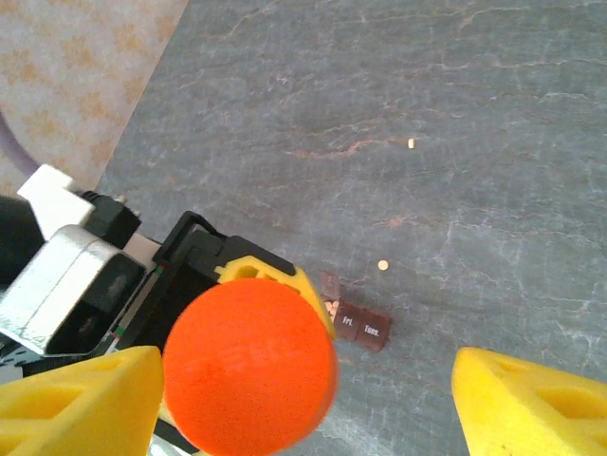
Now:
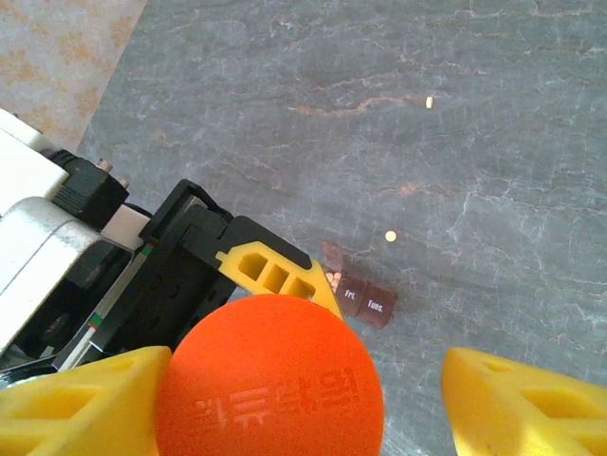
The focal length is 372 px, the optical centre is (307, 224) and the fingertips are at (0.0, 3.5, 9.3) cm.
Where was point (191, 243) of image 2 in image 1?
[194, 261]
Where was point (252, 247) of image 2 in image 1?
[245, 260]
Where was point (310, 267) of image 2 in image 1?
[294, 274]
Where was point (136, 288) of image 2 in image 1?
[150, 301]
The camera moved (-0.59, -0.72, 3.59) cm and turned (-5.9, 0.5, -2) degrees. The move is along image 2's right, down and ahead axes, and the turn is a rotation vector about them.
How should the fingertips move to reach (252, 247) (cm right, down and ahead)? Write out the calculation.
Same point in image 1: (245, 260)
Lens distortion: too large to triangulate
Estimated depth ≈ 15.7 cm
Right of the camera = (x - centre x) × depth / focal length = (252 - 307) × 15.7 / 372 = -2.3 cm
Down from the camera = (y - centre y) × depth / focal length = (247 - 224) × 15.7 / 372 = 1.0 cm
From the fingertips = (right, down, depth) - fingertips = (-2.3, 1.0, 15.7) - (0.0, 3.5, 9.3) = (-2.3, -2.5, 6.4) cm
Would the fingertips close on that exact spot? no
